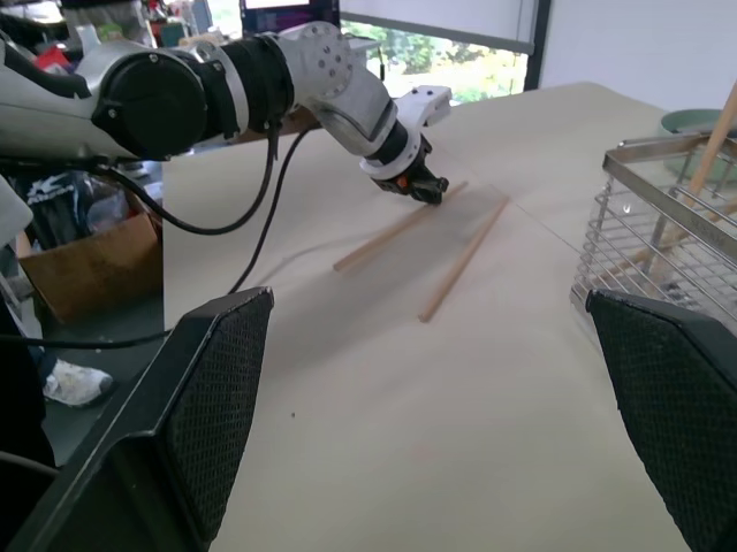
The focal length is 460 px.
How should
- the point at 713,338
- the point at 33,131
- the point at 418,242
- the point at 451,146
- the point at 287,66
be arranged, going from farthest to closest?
the point at 451,146
the point at 418,242
the point at 287,66
the point at 33,131
the point at 713,338

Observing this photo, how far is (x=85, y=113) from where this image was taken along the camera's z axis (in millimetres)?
259

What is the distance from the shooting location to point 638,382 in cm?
8.2

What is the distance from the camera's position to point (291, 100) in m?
0.345

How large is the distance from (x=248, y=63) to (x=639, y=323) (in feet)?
1.016

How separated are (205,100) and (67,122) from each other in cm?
8.0

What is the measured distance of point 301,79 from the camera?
0.344 m

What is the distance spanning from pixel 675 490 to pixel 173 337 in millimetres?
84

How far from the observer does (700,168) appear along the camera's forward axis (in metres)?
0.292

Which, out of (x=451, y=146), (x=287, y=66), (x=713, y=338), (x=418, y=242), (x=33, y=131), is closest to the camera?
(x=713, y=338)

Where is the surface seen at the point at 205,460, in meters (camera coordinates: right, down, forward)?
(-0.023, 0.027, 0.066)

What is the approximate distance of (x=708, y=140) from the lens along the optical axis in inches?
11.37

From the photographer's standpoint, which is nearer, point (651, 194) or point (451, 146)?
point (651, 194)

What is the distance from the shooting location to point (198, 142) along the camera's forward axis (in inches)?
11.72

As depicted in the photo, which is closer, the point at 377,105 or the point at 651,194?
the point at 651,194

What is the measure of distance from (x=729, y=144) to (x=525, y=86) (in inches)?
41.67

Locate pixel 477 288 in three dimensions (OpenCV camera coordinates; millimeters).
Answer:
(101, 11, 400)

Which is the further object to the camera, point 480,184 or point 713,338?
point 480,184

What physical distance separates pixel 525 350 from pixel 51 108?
0.342m

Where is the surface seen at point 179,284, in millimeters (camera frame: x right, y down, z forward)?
(-174, 9, 431)

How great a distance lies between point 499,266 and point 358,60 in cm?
22.0

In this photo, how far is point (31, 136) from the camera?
0.251m

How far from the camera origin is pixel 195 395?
0.208 feet
